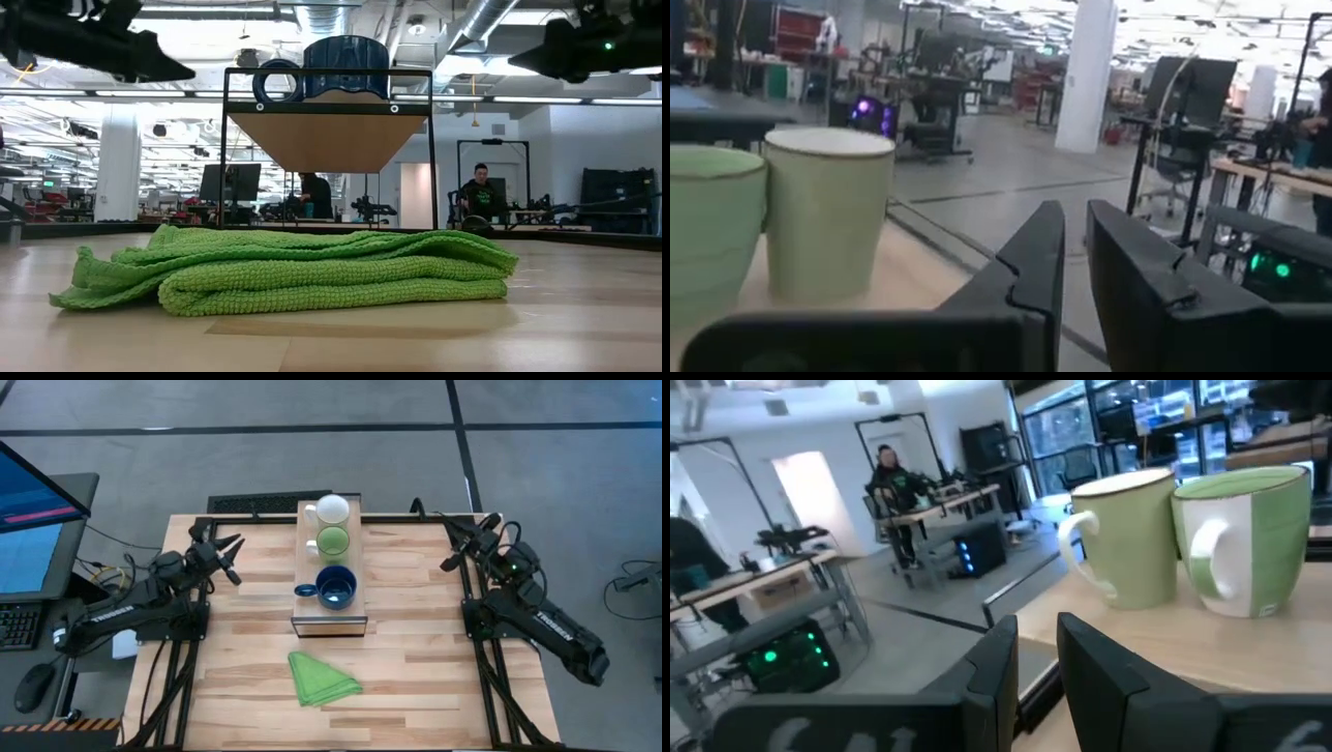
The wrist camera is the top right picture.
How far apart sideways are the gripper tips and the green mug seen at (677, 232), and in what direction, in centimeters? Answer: left: 21.3 centimeters
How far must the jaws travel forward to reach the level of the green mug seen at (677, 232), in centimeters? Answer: 12.4 centimeters
